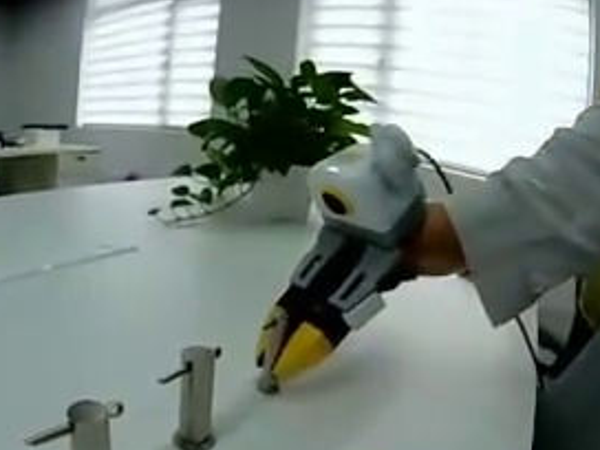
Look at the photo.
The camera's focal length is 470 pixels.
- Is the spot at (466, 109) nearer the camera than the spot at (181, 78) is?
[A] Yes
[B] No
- [A] Yes
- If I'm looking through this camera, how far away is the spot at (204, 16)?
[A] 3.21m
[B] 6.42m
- [A] 3.21m
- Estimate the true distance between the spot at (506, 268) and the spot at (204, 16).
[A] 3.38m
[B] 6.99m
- [A] 3.38m
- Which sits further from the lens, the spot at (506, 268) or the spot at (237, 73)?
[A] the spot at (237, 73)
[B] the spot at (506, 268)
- [A] the spot at (237, 73)
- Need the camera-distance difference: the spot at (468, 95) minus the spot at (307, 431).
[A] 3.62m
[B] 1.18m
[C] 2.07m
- [C] 2.07m
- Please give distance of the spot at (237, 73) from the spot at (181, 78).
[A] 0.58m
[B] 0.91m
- [A] 0.58m
